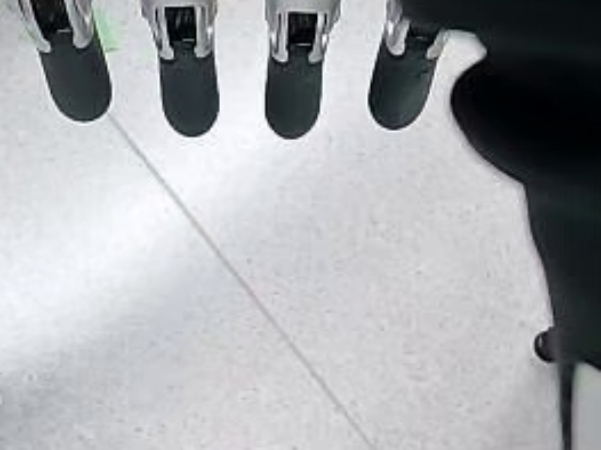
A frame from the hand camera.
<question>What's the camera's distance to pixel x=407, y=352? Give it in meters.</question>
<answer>0.691</answer>
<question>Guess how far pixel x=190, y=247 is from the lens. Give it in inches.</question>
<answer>25.3</answer>
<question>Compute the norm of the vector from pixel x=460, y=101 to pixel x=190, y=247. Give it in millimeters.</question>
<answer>582</answer>
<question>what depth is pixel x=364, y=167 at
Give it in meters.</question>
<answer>0.742</answer>
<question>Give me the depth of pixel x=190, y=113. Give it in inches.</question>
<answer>7.5</answer>
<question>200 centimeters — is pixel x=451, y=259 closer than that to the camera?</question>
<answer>yep</answer>
